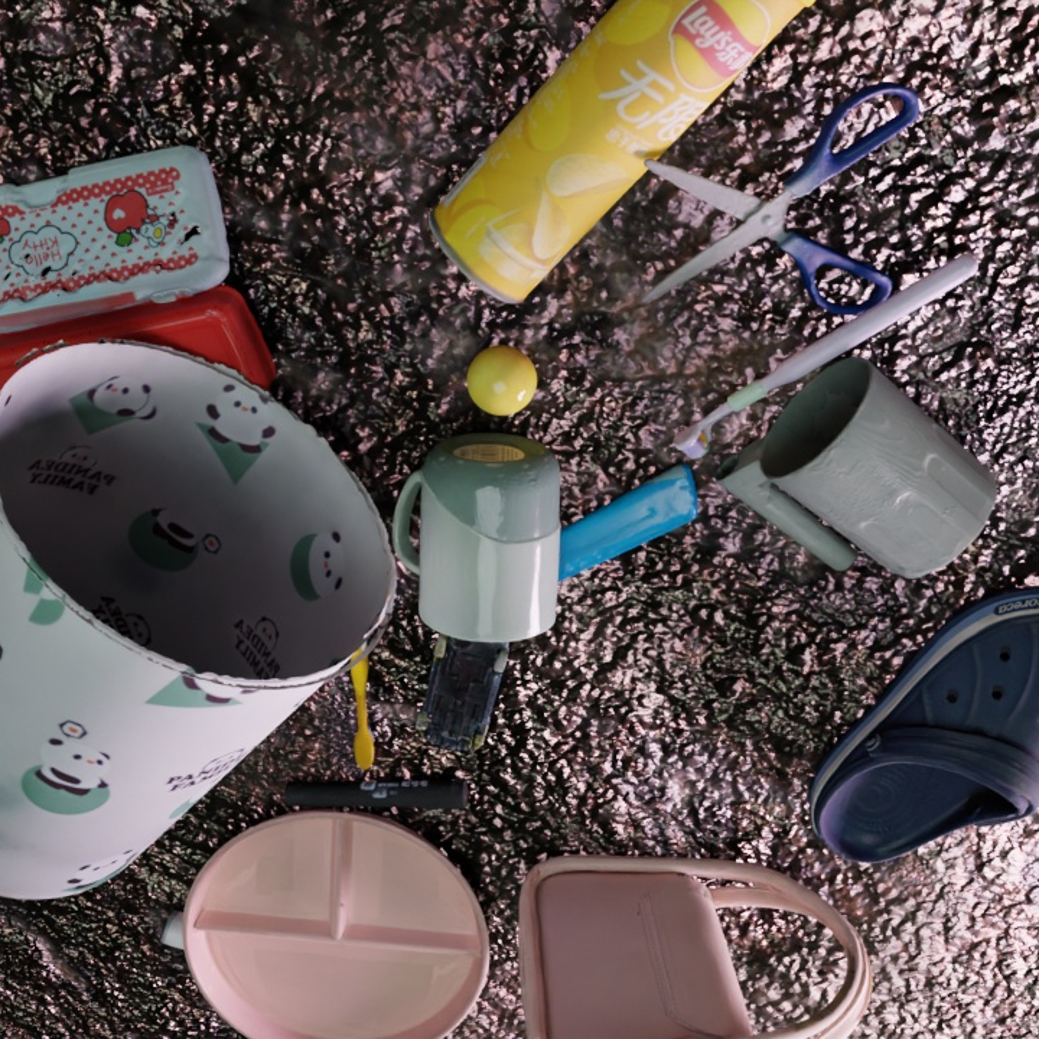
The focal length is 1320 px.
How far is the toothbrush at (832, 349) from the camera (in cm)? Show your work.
Opposite edges: (679, 451), (972, 255)
Real span across the line of sight ~ 19.5 cm
Span in pixels = sqrt((972 - 679)**2 + (451 - 255)**2) = 353 px
Distance = focal length * real span / span in pixels = 1320 * 19.5 / 353 = 72.9 cm
